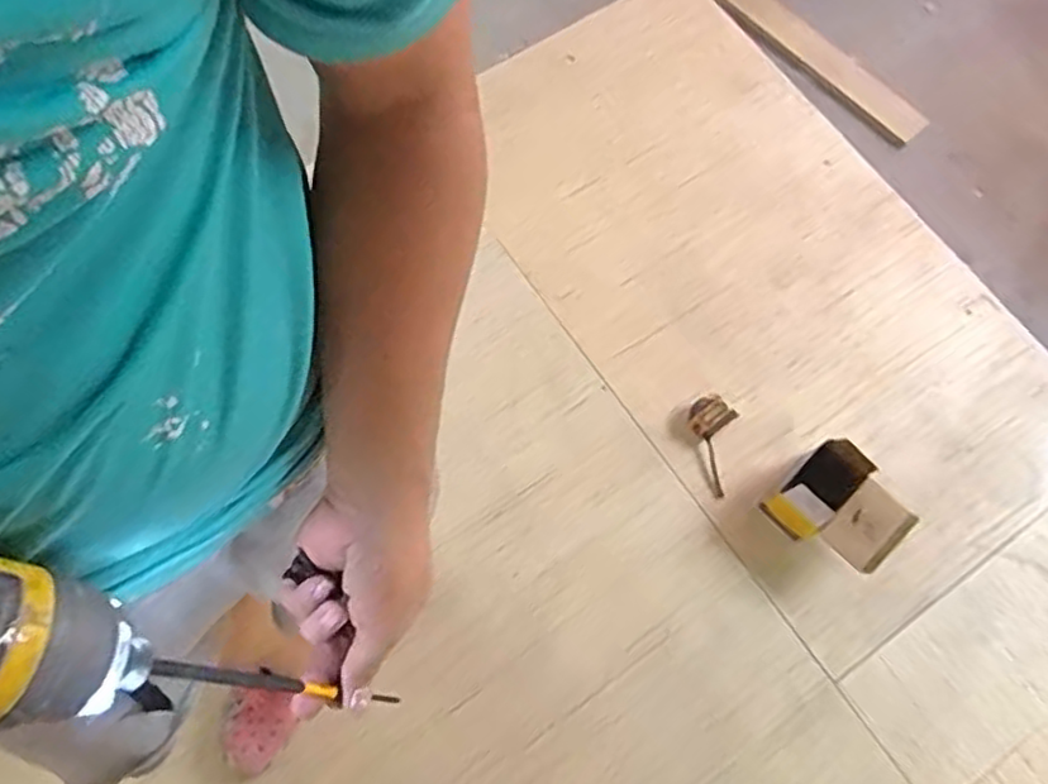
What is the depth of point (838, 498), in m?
1.113
